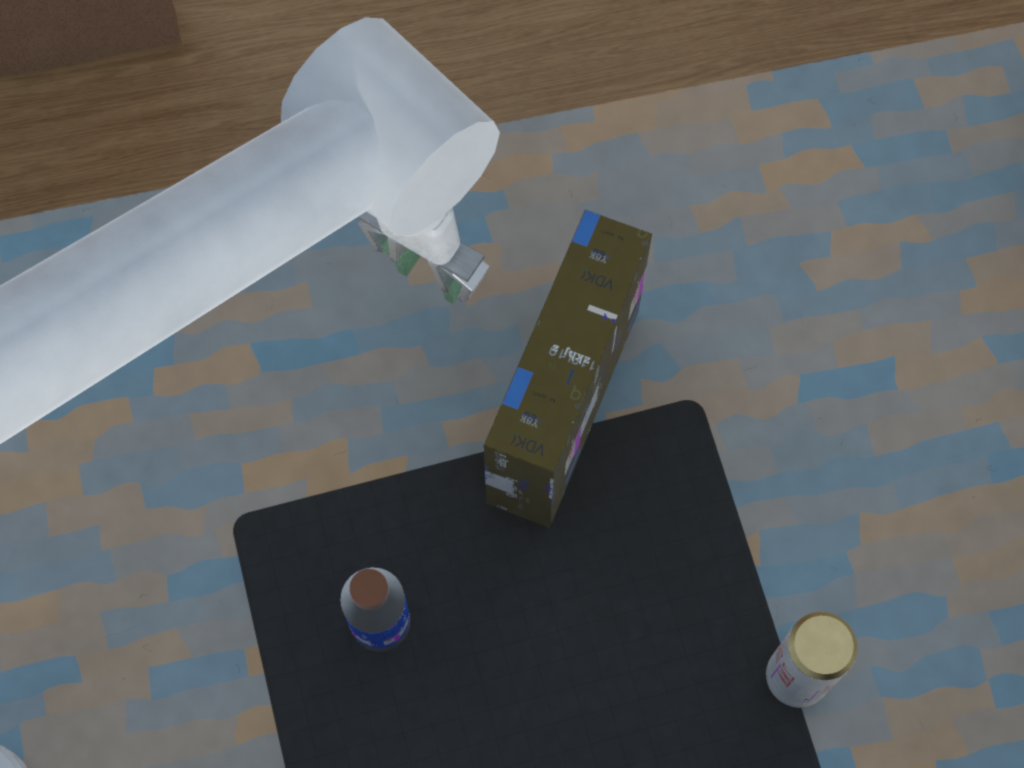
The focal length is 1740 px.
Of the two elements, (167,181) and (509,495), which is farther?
(167,181)

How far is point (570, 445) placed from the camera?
1399mm

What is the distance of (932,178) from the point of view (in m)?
1.615

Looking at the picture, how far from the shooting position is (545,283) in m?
1.579

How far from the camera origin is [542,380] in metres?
1.370

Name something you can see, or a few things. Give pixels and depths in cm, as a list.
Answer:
- bottle [375,609]: 136.4 cm
- box [565,368]: 137.3 cm

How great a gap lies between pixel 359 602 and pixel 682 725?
11.74 inches

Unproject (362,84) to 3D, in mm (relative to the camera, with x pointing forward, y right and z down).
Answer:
(1028, -88, -177)

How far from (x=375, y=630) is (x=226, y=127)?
4.178 feet

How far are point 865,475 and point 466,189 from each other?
1.891 feet

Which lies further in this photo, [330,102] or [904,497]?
[904,497]

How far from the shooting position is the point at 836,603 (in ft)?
4.852

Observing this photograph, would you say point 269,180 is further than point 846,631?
No

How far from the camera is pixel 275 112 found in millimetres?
2495

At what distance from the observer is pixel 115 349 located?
0.929m

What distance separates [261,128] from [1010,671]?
1422 mm

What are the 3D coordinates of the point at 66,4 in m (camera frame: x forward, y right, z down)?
(2.380, -0.609, -0.519)

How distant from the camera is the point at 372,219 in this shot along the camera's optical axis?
1.241 m
